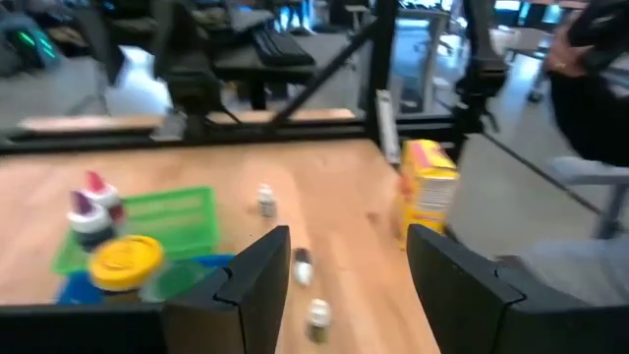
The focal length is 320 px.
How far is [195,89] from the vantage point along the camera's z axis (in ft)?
1.878

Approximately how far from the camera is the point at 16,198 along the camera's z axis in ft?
1.536

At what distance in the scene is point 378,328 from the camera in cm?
32.2

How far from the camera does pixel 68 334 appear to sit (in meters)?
0.036

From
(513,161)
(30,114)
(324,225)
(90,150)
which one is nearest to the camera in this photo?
(324,225)

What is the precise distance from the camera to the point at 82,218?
11.51 inches

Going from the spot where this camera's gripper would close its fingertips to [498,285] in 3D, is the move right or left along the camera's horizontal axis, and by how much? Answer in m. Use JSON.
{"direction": "right", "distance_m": 0.027}

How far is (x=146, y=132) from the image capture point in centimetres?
63.3

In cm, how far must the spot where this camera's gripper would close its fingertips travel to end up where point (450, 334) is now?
4.3

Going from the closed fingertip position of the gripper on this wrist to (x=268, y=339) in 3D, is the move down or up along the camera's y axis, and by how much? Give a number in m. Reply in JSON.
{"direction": "down", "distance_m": 0.021}

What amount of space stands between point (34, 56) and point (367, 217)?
493.5 centimetres

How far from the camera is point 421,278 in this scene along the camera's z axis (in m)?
0.094

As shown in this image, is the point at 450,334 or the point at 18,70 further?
the point at 18,70

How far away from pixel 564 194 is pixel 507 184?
329 mm

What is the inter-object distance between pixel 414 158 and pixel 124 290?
0.314 m

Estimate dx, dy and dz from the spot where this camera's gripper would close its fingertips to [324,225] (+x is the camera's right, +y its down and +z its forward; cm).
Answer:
(0.1, 4.5, 34.2)

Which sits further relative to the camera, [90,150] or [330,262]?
[90,150]

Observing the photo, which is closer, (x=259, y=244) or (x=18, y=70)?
(x=259, y=244)

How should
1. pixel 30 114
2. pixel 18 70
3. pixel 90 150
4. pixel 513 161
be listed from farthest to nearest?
pixel 18 70 > pixel 30 114 > pixel 513 161 > pixel 90 150

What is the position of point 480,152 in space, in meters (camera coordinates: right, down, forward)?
(1.220, -0.204, 2.372)

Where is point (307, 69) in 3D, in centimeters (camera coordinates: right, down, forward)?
(-2.9, -32.1, 92.2)

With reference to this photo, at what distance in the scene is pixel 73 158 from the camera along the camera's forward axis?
56.6 cm

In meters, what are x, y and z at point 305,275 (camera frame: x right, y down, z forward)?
(-0.014, 0.108, 0.359)

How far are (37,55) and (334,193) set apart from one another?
15.990 ft

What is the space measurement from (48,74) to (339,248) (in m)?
4.720

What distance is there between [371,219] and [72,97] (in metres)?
3.705

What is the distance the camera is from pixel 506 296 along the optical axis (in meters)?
0.060
